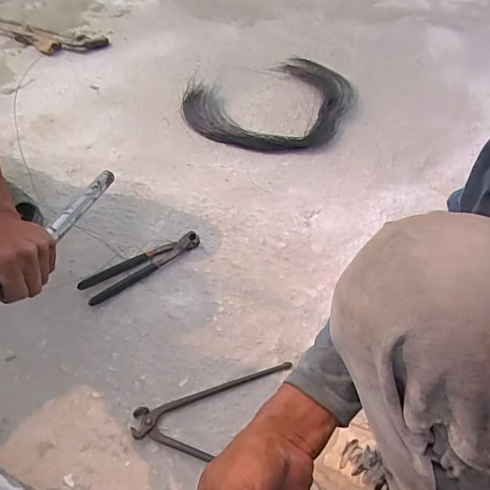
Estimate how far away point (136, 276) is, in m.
0.75
